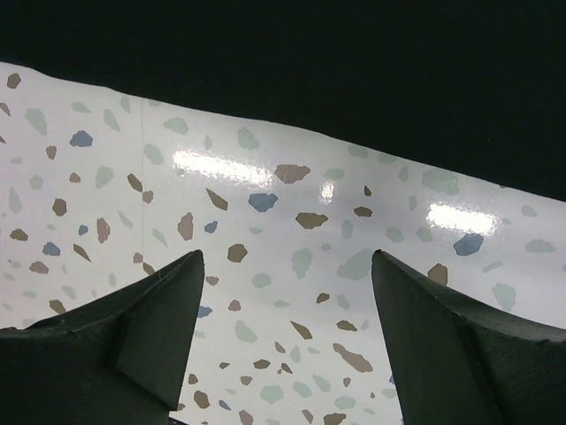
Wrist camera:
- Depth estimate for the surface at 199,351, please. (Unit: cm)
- 27.1 centimeters
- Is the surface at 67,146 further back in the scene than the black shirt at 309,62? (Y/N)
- Y
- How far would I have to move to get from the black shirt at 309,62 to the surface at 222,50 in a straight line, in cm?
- 4.9 centimeters
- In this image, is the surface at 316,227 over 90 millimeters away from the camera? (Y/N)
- Y
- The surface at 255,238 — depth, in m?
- 0.226 meters
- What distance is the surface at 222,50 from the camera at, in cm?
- 18.9 centimeters
